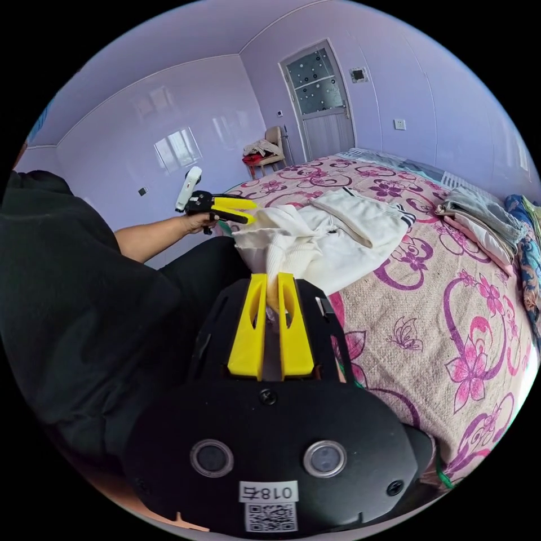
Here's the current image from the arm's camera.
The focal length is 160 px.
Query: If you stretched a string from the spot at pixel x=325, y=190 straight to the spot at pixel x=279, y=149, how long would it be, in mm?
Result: 2200 mm.
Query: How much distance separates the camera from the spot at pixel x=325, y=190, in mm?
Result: 664 mm.
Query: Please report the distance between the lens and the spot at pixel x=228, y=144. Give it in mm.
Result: 2145 mm.
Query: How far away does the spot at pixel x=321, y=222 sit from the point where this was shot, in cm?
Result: 40.5 cm.
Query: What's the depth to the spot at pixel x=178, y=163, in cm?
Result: 197.0 cm.
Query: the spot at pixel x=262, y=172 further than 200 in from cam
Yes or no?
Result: No.
